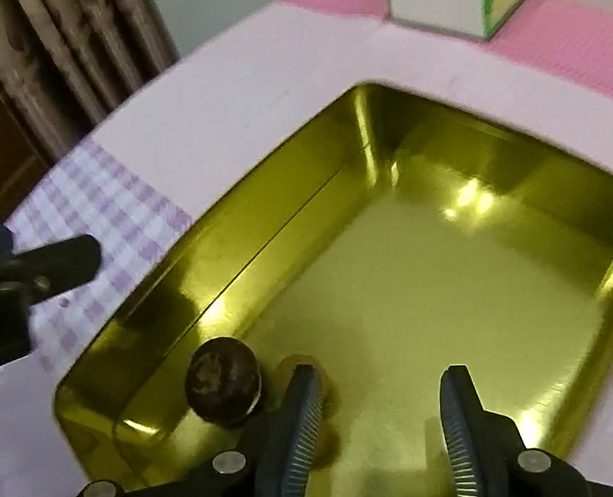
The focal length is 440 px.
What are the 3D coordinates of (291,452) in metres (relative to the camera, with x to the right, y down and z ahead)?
(-0.004, 0.042, 0.084)

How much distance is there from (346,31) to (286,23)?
0.245 ft

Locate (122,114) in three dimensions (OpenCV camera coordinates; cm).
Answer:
(-17.7, -12.6, 37.8)

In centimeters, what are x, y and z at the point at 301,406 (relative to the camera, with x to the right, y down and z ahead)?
(-0.2, 3.7, 9.9)

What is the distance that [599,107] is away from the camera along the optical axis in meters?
0.241

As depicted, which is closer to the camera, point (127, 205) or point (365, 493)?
point (365, 493)

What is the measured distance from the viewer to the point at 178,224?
267mm

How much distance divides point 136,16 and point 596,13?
974 millimetres

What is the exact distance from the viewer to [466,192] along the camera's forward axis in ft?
0.738

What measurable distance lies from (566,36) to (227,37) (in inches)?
12.75

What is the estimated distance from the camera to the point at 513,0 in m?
0.319

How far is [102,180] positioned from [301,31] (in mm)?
223

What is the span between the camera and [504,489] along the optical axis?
6.6 centimetres

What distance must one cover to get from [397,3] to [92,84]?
2.877 feet

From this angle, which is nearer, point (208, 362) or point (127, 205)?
point (208, 362)

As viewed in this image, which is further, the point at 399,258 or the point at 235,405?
the point at 399,258

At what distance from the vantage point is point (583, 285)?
0.581 ft

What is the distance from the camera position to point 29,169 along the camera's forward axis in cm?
104.5

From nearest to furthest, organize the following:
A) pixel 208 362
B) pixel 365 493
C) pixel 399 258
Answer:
pixel 365 493 < pixel 208 362 < pixel 399 258

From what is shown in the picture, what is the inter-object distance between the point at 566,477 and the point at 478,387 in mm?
109

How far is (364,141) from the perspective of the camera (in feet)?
0.836

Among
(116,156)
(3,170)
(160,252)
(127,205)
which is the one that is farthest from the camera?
(3,170)

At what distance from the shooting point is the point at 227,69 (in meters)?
0.372
